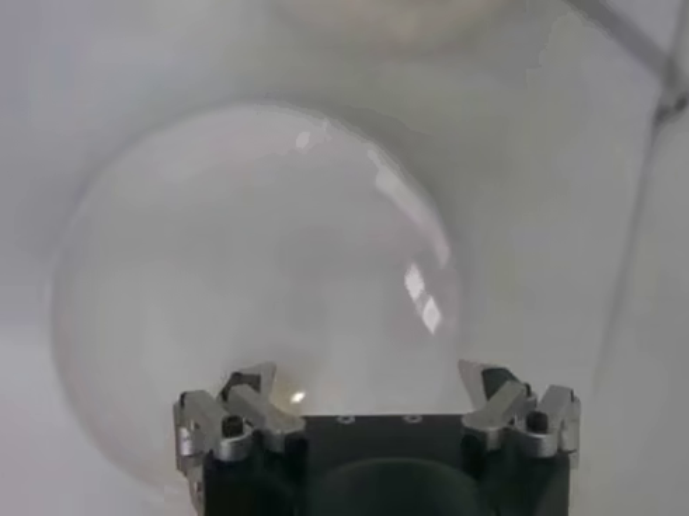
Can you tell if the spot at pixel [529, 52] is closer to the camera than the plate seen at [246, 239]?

no

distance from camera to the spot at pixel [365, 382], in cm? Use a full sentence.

The distance from the camera to the spot at pixel [365, 382] is 39.0cm.

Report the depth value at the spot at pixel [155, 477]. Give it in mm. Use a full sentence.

Measured from the camera, the spot at pixel [155, 477] is 337mm away.

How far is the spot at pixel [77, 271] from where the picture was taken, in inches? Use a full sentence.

Measured from the camera, the spot at pixel [77, 271] is 13.0in away.

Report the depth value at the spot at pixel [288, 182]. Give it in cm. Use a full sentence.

In camera coordinates, the spot at pixel [288, 182] has a depth of 36.3cm.

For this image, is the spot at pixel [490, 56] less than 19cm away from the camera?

no

